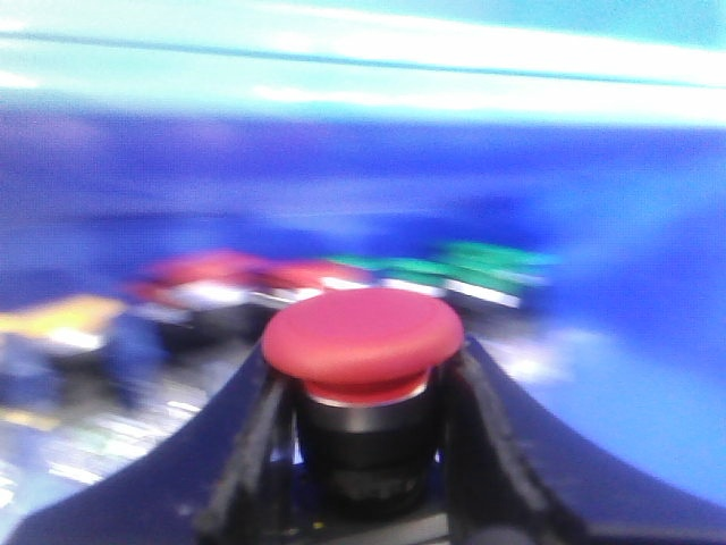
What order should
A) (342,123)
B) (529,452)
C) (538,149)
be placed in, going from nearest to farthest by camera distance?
(529,452) → (342,123) → (538,149)

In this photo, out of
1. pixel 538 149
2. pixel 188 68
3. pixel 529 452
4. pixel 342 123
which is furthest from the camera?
pixel 538 149

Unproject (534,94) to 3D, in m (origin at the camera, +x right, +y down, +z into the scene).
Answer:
(0.059, -0.053, 0.193)

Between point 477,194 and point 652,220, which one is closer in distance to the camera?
point 652,220

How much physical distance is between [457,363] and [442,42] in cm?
12.5

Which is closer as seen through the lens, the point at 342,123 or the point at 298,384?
the point at 298,384

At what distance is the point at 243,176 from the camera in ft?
0.697

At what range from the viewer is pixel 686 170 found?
245mm

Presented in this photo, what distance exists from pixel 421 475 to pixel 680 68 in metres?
0.219

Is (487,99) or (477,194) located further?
(477,194)

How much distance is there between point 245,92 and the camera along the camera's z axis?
146 millimetres

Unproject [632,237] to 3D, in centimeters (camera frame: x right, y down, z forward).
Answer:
(13.0, -0.5, 27.1)

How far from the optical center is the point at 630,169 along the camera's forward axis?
0.266 metres

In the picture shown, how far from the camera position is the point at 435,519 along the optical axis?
8.9 cm

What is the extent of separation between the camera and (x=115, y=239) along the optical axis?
240mm

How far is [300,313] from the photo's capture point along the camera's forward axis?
3.72 inches

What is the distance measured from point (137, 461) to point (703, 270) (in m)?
0.250

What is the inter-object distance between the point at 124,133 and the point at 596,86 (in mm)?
164

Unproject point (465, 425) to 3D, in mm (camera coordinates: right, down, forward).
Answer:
(15, 26, 81)

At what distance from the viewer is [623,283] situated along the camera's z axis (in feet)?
0.910

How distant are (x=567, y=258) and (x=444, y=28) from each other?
17.1 cm

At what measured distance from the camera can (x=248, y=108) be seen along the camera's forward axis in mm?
148

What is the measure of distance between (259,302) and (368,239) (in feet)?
0.261
